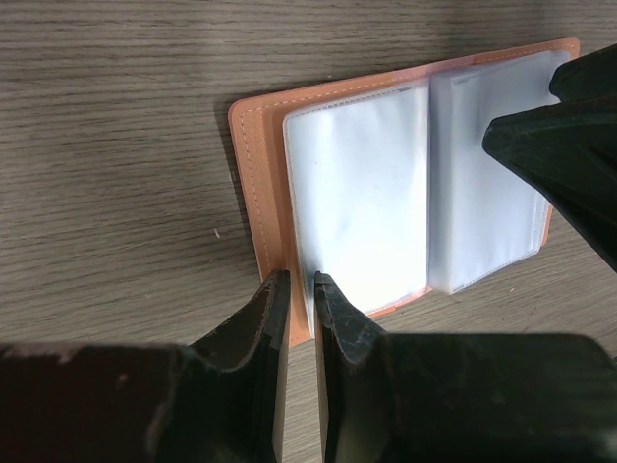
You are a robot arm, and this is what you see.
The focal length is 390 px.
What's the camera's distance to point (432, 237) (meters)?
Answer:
0.168 m
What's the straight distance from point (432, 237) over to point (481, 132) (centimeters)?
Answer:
4.7 cm
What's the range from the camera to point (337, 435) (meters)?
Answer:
0.068 m
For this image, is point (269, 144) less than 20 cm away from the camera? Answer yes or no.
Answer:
yes
